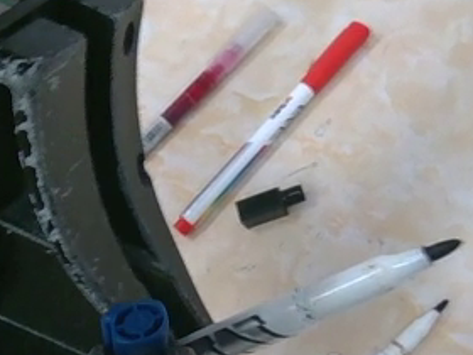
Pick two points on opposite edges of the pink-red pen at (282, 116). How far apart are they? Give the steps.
Physical size ≈ 13.9 cm
Endpoints: (182, 232), (362, 26)
Size in pixels = √((362 - 182)² + (232 - 26)²) = 274 px
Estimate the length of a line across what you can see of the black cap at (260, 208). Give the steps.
Physical size ≈ 3.3 cm
Endpoints: (238, 216), (302, 194)
Size in pixels = √((302 - 238)² + (216 - 194)²) = 68 px
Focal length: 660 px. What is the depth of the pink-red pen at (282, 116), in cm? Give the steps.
Distance = focal length · physical size / size in pixels = 660 · 13.9 / 274 = 33.5 cm
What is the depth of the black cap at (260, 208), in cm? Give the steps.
Distance = focal length · physical size / size in pixels = 660 · 3.3 / 68 = 32.0 cm
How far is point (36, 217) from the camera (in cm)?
13.4
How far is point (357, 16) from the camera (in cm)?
34.9
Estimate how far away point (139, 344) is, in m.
0.13
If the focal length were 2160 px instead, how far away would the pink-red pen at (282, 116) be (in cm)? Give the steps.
Distance = focal length · physical size / size in pixels = 2160 · 13.9 / 274 = 109.6 cm
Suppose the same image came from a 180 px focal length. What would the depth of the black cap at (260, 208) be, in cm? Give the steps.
Distance = focal length · physical size / size in pixels = 180 · 3.3 / 68 = 8.7 cm
